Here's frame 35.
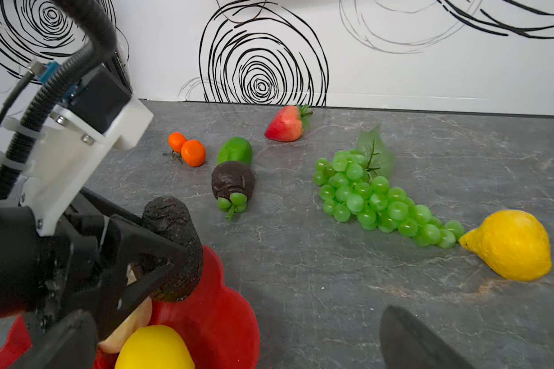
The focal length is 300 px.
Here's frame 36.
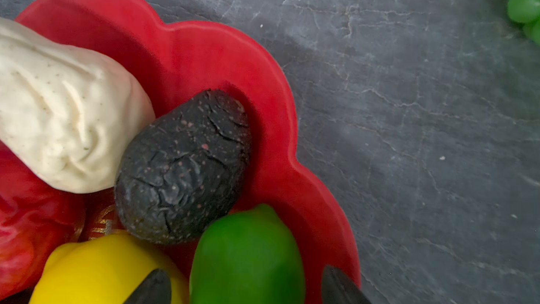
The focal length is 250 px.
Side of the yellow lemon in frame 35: right.
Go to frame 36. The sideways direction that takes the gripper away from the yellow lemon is right.
